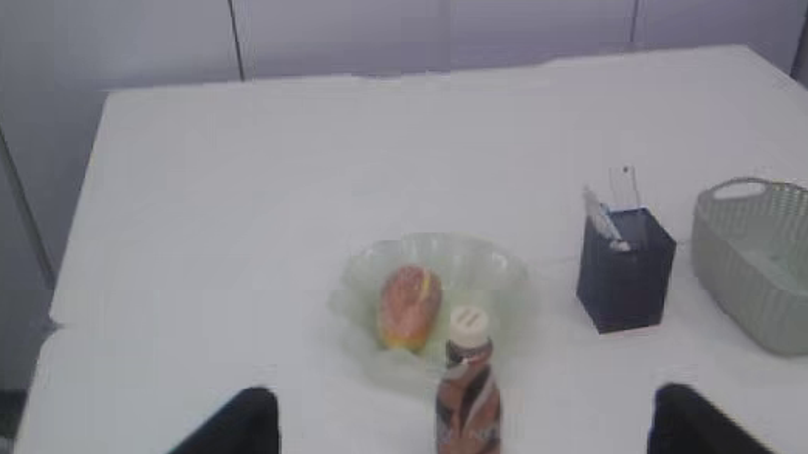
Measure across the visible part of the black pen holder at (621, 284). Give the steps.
Real size ~ 12.8 cm
Edges: (618, 330), (633, 211)
Size in the image = sqrt((633 - 618)**2 + (330 - 211)**2) = 120 px
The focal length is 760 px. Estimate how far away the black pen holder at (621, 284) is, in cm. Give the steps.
Distance from the camera = focal length * real size / size in the image = 760 * 12.8 / 120 = 81.1 cm
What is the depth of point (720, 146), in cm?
116.6
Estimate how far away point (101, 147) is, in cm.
115.6
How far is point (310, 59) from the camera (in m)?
1.398
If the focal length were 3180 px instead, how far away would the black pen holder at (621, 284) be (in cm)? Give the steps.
Distance from the camera = focal length * real size / size in the image = 3180 * 12.8 / 120 = 339.2 cm
